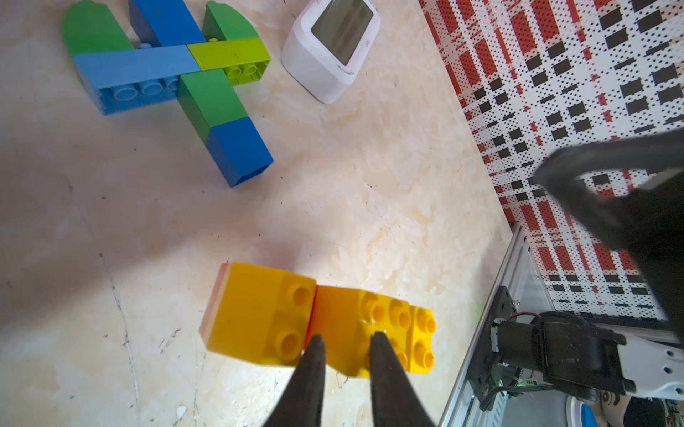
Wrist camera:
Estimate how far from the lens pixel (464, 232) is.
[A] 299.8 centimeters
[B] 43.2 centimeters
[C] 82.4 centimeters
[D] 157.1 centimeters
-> [B]
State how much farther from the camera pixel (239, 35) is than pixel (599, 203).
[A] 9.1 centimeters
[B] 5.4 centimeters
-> [A]
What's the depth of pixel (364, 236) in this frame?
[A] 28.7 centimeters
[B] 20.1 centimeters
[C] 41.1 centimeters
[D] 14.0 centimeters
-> [A]
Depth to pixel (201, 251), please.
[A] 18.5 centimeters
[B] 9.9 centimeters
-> [A]
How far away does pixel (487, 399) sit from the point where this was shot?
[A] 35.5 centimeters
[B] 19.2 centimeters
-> [A]
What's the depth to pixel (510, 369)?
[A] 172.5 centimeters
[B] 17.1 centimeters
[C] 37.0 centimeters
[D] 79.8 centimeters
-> [C]
